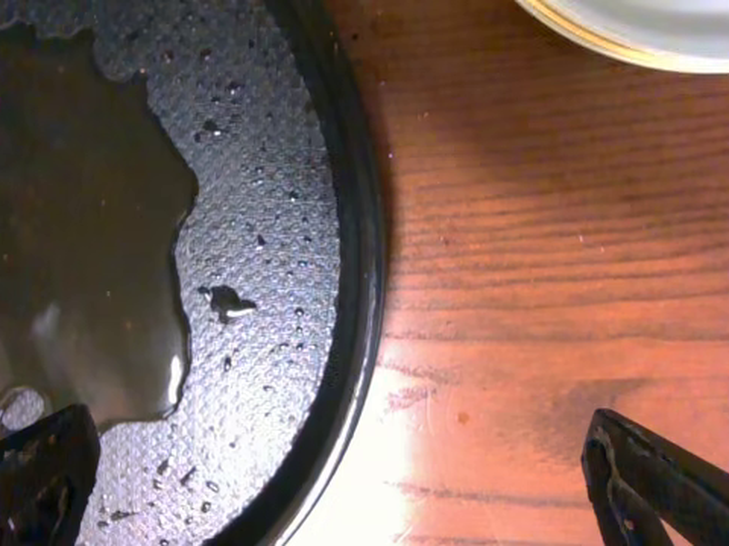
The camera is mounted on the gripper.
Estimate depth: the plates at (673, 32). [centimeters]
14.4

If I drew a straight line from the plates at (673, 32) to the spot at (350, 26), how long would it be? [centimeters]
9.8

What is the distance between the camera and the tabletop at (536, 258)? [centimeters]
18.0

